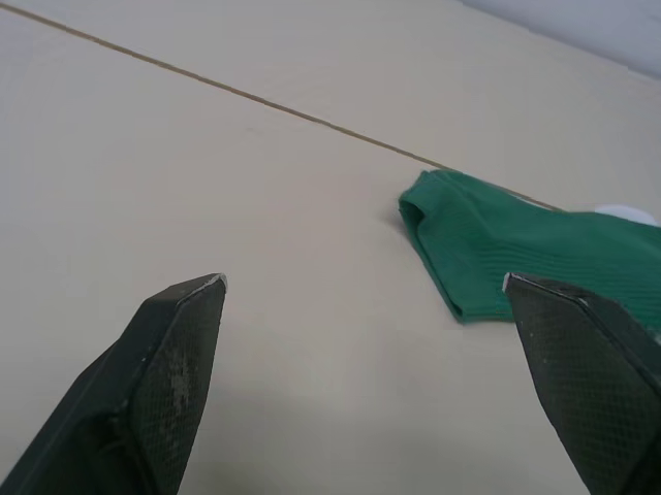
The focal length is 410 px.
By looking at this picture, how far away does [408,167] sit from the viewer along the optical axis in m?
0.232

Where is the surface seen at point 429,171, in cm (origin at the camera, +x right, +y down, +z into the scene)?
(5.1, -3.8, 21.4)

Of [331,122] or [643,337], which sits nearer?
[643,337]

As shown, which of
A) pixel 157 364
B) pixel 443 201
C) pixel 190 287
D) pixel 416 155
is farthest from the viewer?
pixel 416 155

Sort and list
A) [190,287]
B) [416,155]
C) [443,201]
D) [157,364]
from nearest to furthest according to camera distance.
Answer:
[157,364] → [190,287] → [443,201] → [416,155]

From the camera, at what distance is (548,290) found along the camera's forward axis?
82 mm

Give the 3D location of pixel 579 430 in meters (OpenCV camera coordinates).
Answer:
(0.044, 0.033, 0.072)

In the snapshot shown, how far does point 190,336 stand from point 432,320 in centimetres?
10.6

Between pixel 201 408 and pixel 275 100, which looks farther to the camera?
pixel 275 100

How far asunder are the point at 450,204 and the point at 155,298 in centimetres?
15.3

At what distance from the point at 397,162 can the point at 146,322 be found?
187 mm

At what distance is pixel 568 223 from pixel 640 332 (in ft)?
0.569

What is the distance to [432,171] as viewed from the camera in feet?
0.702

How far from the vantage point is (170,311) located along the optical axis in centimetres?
7.1

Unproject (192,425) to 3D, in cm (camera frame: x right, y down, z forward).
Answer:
(-2.5, 3.3, 7.5)

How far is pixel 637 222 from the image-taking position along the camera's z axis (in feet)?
0.769

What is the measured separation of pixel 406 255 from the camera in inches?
7.16

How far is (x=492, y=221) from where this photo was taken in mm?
204

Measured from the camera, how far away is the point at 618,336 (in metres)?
0.064

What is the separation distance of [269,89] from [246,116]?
1.53 inches

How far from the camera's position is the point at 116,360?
0.062 m

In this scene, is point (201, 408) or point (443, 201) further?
point (443, 201)
